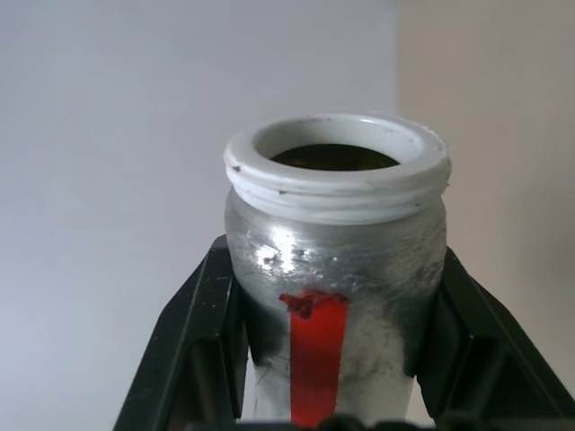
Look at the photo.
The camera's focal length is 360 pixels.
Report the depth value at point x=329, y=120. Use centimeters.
about 7.0 centimeters
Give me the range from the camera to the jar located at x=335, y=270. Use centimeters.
about 5.7 centimeters
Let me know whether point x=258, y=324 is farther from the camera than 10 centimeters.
no
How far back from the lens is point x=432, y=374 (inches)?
about 2.8 inches
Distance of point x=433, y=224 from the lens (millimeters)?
about 60 millimeters
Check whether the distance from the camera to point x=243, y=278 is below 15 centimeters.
yes
